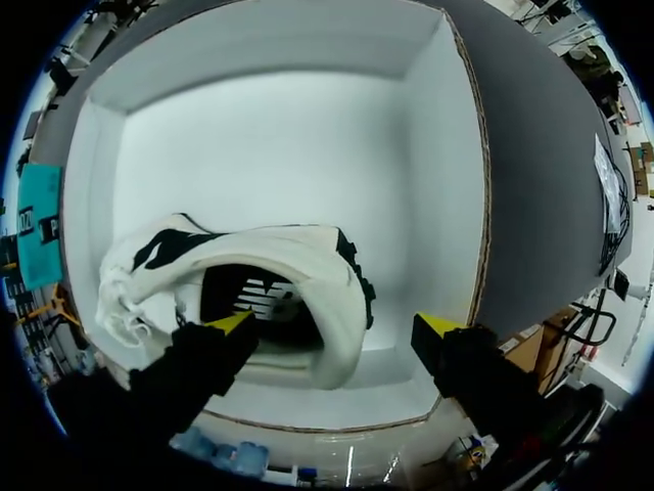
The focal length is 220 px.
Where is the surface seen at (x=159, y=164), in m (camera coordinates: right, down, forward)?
(-0.192, -0.086, 0.173)

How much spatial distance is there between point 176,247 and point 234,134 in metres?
0.118

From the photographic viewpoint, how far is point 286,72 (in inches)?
6.57

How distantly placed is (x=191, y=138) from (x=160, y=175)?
0.055m

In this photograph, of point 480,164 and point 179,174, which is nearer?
point 480,164

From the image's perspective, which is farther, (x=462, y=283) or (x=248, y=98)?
(x=248, y=98)

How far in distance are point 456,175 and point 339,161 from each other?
9.8 cm

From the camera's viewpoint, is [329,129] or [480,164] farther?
[329,129]

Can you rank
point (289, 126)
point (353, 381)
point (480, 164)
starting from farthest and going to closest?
point (289, 126) > point (353, 381) > point (480, 164)

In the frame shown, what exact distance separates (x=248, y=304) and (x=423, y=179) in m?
0.166

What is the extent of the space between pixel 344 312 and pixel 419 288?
96 millimetres

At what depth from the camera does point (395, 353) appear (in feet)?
0.621

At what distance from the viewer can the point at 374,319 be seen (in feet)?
0.641

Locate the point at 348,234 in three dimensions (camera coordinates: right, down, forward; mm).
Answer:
(15, -5, 183)

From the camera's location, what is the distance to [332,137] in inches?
6.83

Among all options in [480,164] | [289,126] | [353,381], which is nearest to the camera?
[480,164]

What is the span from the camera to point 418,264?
16.8 cm

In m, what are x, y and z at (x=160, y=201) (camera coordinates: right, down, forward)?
(-0.185, -0.043, 0.177)

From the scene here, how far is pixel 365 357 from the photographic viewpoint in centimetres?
18.7

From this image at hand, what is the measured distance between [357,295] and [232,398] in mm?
126

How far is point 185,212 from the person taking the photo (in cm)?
17.9

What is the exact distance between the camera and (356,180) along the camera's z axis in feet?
0.583

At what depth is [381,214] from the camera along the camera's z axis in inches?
7.18
